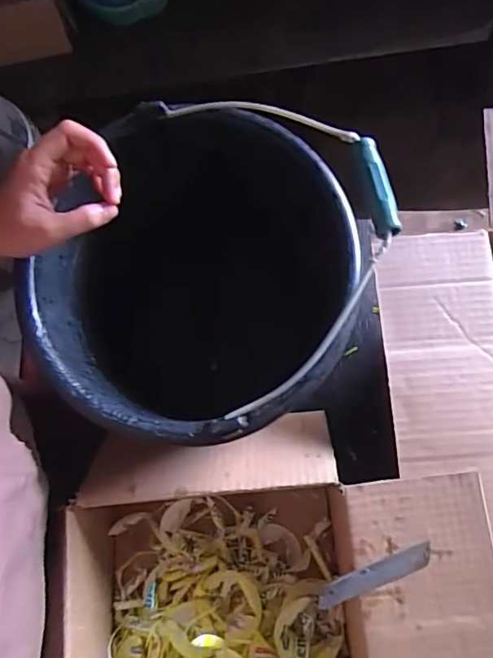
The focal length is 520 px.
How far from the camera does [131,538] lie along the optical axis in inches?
21.85

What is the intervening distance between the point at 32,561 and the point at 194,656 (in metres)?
0.226

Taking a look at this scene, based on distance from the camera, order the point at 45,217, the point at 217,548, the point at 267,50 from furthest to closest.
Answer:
the point at 267,50 > the point at 217,548 > the point at 45,217

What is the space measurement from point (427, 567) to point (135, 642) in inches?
11.74

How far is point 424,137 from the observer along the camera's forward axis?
157.3cm

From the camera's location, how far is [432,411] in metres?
0.458

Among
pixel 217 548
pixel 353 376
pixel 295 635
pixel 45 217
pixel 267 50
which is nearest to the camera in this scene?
pixel 45 217

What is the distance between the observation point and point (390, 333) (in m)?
0.483

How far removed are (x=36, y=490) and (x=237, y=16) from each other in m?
1.284

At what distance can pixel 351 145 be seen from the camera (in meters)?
0.397

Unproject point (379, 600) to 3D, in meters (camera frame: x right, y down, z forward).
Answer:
(0.110, 0.224, 0.418)

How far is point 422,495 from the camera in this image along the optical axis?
43.5 centimetres

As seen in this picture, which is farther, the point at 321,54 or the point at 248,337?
the point at 321,54

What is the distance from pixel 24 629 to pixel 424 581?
11.78 inches

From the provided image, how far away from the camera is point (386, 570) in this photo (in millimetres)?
423

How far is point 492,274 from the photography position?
19.51 inches

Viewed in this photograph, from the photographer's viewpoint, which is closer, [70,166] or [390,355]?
[70,166]

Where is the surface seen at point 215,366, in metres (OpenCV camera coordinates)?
(-0.037, 0.047, 0.652)

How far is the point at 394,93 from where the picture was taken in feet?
5.336

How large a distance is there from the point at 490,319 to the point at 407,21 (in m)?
1.101

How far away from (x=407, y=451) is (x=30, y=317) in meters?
0.331

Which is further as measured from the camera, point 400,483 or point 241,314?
point 241,314

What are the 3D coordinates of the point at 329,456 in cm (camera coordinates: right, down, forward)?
(7.8, 11.9, 47.5)
